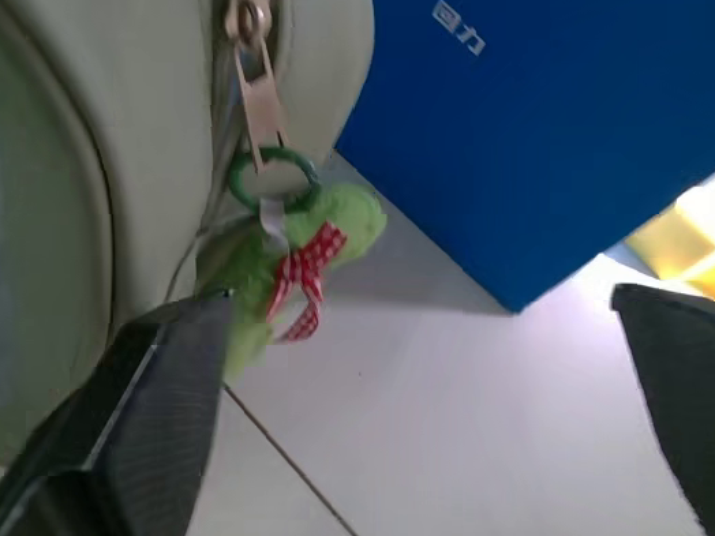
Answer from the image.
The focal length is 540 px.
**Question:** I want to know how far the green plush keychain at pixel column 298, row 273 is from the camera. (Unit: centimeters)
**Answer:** 13.8 centimeters

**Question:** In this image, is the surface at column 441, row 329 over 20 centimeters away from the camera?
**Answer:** Yes

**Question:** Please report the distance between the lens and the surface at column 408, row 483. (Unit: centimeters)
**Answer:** 20.7 centimeters

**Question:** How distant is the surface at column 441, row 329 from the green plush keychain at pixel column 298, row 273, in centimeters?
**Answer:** 14.1 centimeters

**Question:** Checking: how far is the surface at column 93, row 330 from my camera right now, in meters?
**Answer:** 0.092 meters

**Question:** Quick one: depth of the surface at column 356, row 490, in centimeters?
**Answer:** 19.7 centimeters

